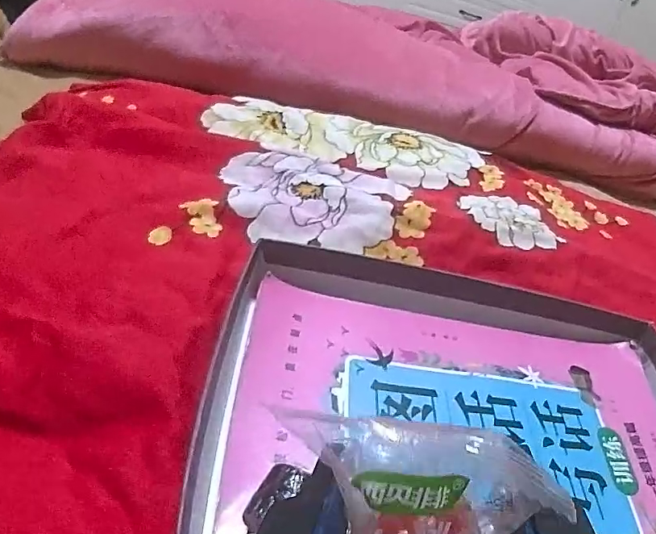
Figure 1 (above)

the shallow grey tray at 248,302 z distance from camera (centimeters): 28.7
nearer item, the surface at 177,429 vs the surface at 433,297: surface at 177,429
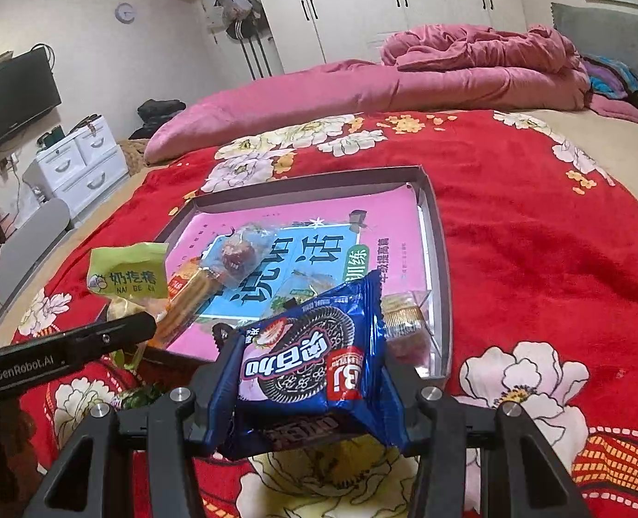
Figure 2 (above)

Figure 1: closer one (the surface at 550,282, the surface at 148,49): surface at 550,282
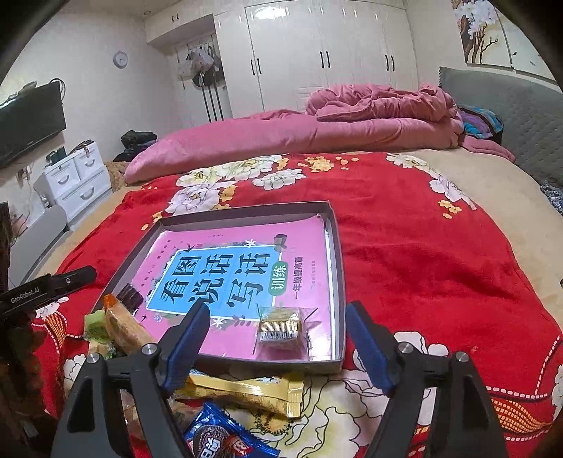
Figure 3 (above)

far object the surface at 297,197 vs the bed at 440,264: surface at 297,197
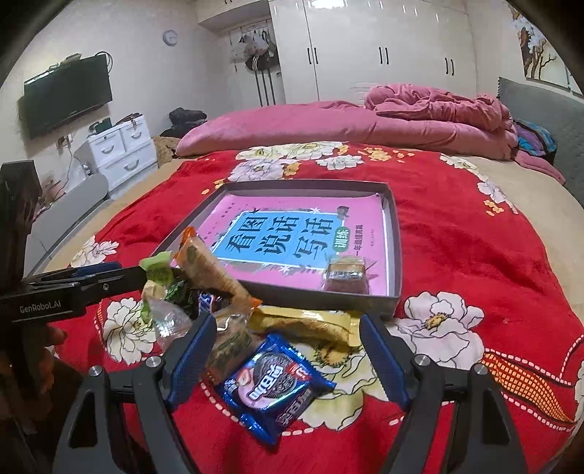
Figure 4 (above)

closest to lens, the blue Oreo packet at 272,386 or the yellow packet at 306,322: blue Oreo packet
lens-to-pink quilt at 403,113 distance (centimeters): 55.8
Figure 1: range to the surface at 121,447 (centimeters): 20.5
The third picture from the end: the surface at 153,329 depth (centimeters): 15.4
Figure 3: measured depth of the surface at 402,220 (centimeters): 26.9
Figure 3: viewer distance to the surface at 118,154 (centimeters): 162.4
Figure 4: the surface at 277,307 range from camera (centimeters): 19.1
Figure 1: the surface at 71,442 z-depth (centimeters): 20.6
